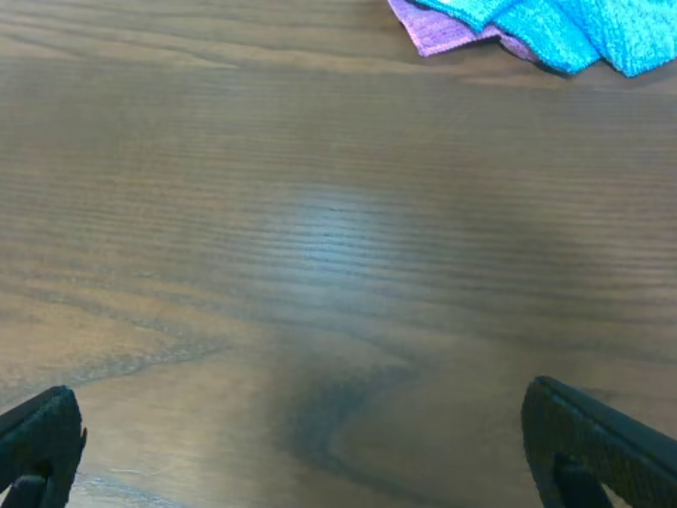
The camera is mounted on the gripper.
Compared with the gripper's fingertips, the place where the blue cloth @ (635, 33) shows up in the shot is higher.
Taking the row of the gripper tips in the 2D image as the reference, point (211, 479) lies below it.
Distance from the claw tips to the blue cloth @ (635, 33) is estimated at 0.31 meters.
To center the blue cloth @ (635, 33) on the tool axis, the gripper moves 0.20 meters to the right and 0.08 meters up.
